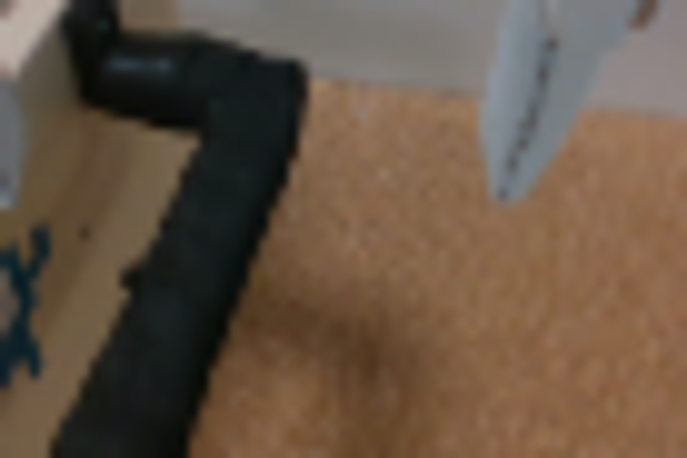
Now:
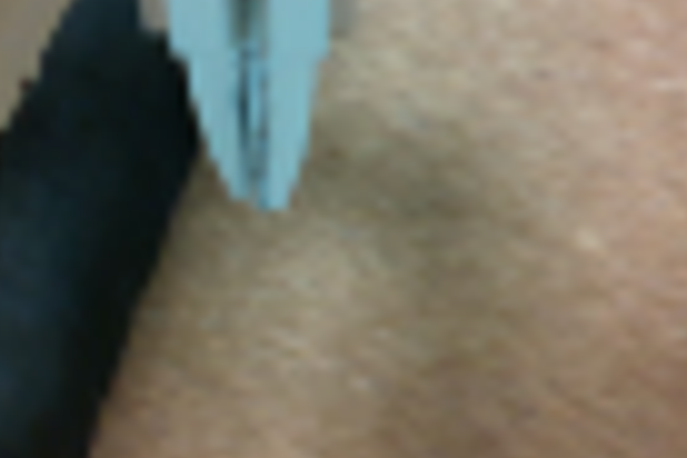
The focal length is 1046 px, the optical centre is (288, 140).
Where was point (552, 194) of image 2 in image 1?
hidden
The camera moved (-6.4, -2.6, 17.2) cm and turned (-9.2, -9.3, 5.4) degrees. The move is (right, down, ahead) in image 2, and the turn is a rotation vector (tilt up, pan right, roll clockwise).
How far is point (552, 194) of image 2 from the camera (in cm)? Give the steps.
Match in image 1: hidden, so can't triangulate
Estimated depth ≈ 31.4 cm
